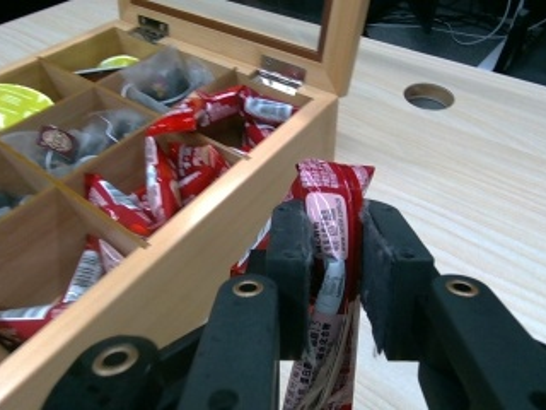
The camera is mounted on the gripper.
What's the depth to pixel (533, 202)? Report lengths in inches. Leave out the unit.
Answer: 10.3
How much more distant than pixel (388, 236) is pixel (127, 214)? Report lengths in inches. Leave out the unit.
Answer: 4.2
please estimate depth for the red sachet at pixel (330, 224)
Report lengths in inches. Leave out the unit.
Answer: 3.6
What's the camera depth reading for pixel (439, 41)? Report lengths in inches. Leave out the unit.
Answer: 69.0
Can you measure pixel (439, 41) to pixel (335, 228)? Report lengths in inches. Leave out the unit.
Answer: 79.1
